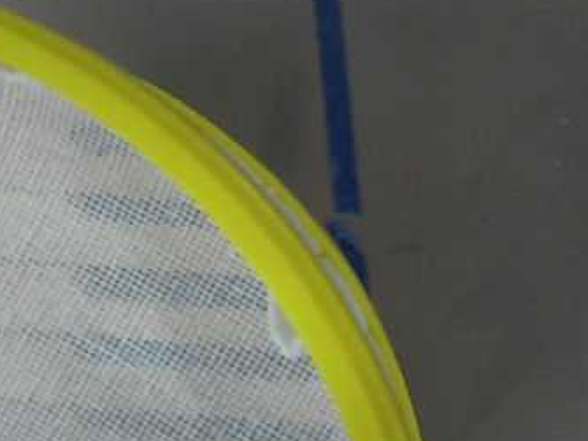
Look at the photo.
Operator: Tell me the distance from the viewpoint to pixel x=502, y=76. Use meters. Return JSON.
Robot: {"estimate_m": 0.299}
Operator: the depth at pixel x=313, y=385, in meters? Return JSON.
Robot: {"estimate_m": 0.152}
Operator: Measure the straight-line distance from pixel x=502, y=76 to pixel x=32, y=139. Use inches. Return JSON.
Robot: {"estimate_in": 7.6}
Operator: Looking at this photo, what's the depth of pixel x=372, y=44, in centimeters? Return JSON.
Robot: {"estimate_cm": 30.8}
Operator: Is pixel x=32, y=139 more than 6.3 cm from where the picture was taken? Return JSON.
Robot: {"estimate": true}
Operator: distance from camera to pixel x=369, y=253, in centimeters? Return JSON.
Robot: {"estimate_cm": 30.5}
